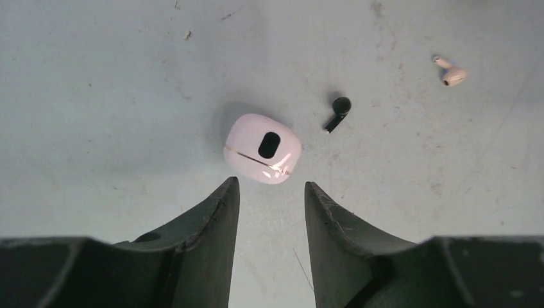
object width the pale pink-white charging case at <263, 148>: 0.05 m
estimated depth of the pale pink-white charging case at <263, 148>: 0.19 m
